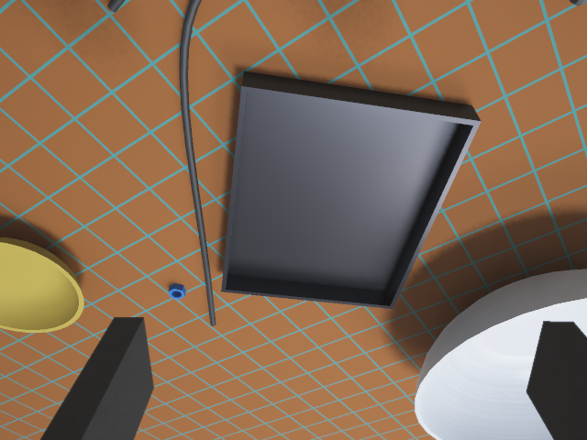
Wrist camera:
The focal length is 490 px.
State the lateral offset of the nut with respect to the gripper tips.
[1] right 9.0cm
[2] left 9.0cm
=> [2] left 9.0cm
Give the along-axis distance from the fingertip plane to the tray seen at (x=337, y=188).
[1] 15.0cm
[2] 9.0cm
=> [1] 15.0cm
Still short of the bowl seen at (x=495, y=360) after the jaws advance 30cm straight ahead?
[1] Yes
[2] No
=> [2] No
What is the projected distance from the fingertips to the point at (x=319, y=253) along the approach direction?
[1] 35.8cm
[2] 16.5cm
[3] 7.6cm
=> [2] 16.5cm
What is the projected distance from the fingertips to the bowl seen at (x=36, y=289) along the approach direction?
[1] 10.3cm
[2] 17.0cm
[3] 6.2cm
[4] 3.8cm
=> [2] 17.0cm
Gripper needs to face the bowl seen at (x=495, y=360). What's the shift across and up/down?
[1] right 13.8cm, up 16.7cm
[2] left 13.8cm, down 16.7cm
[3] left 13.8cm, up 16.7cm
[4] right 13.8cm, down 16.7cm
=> [4] right 13.8cm, down 16.7cm
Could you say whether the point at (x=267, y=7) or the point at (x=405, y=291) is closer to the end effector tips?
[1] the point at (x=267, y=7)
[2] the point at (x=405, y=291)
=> [1] the point at (x=267, y=7)
